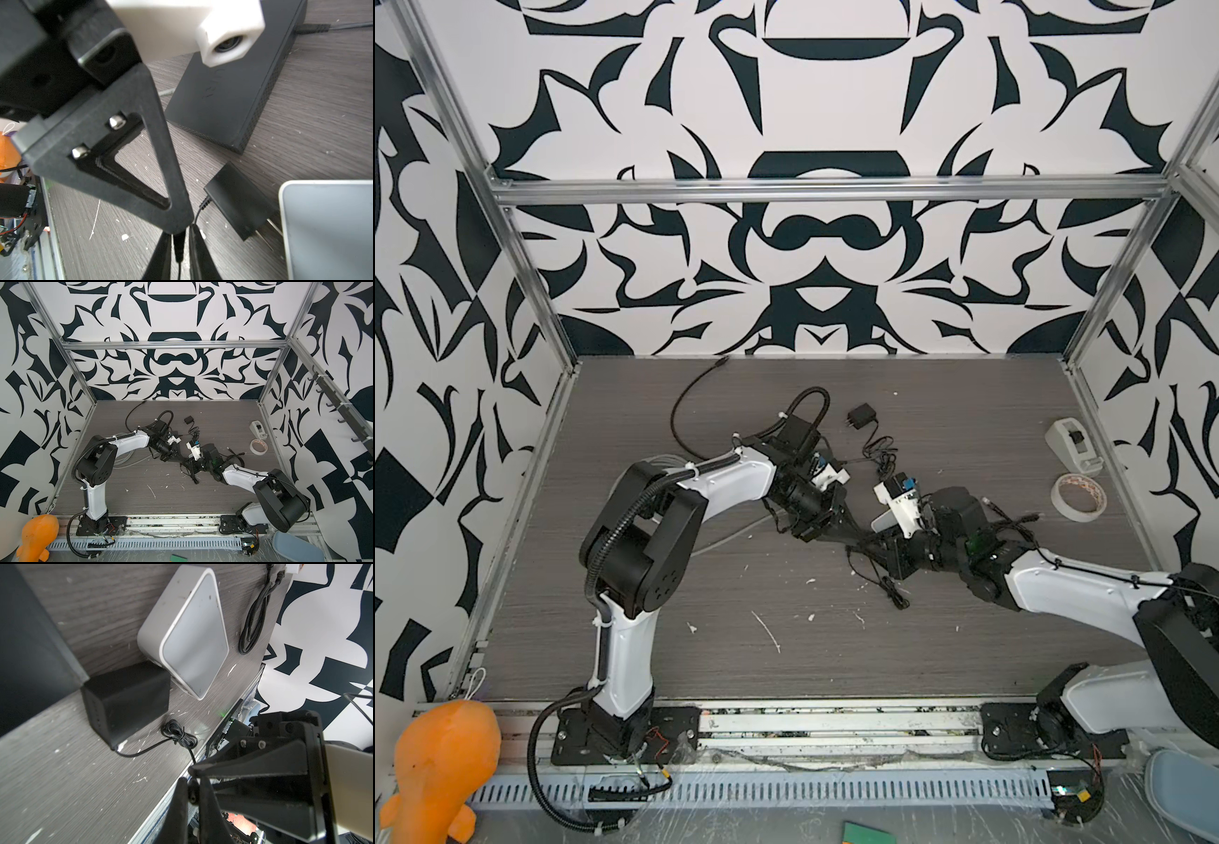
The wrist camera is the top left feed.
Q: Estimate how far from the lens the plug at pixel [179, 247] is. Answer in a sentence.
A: The plug at pixel [179, 247] is at a depth of 90 mm.
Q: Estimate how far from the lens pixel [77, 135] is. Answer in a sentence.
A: Pixel [77, 135] is at a depth of 64 mm.
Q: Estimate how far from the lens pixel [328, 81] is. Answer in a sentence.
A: Pixel [328, 81] is at a depth of 146 mm.
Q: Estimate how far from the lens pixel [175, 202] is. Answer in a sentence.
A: Pixel [175, 202] is at a depth of 81 mm.
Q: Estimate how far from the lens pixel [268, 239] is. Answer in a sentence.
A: Pixel [268, 239] is at a depth of 129 mm.
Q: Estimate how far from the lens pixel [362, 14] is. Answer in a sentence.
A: Pixel [362, 14] is at a depth of 151 mm.
